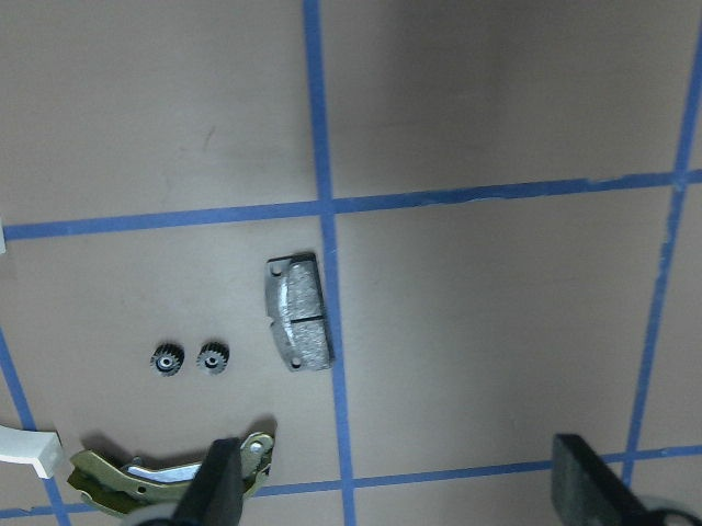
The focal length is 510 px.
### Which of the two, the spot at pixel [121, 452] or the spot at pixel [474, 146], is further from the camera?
spot at pixel [121, 452]

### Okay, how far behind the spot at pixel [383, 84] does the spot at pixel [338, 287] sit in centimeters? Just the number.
4.9

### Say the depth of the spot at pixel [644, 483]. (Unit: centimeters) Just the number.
44.7

